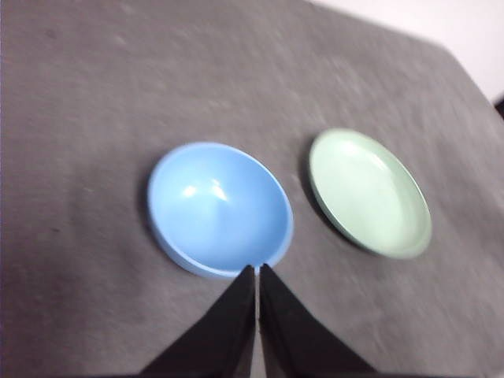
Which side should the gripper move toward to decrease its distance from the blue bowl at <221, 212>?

left

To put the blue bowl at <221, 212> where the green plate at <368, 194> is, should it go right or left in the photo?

right

